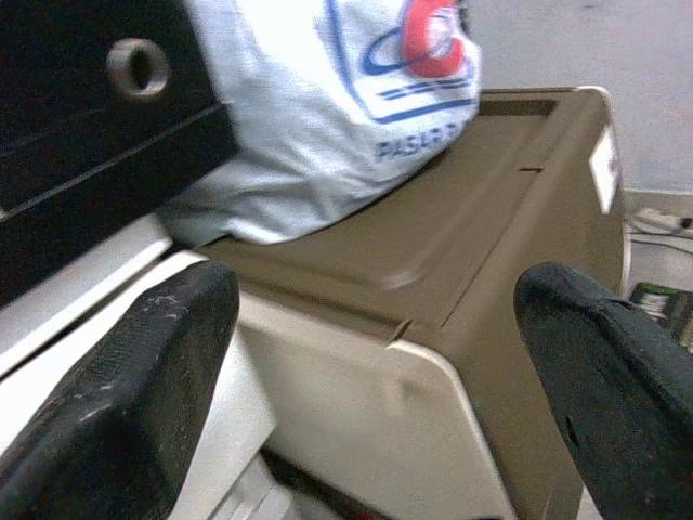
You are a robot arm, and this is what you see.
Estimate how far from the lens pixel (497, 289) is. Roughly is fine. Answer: 23 centimetres
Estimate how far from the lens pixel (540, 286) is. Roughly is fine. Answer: 9 centimetres
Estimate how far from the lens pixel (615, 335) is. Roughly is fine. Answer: 7 centimetres
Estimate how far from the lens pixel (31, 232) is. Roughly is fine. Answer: 19 centimetres
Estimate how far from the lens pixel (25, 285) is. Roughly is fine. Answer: 19 centimetres
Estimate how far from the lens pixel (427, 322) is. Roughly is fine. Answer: 21 centimetres
